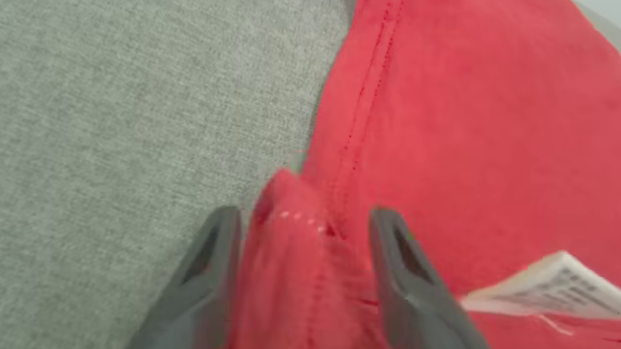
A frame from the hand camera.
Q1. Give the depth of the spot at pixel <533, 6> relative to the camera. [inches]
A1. Seen from the camera, the spot at pixel <533, 6> lies at a depth of 8.5 in.

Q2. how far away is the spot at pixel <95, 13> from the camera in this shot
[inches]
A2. In camera coordinates, the spot at pixel <95, 13> has a depth of 5.2 in.

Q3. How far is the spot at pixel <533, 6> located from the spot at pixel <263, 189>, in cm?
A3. The distance from the spot at pixel <533, 6> to the spot at pixel <263, 189> is 16.8 cm.

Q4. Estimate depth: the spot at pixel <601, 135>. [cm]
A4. From where the picture was taken, the spot at pixel <601, 135> is about 20.8 cm away.

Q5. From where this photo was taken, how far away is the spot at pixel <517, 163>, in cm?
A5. The distance between the lens and the spot at pixel <517, 163> is 17.3 cm.

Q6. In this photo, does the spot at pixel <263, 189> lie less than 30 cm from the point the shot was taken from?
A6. Yes

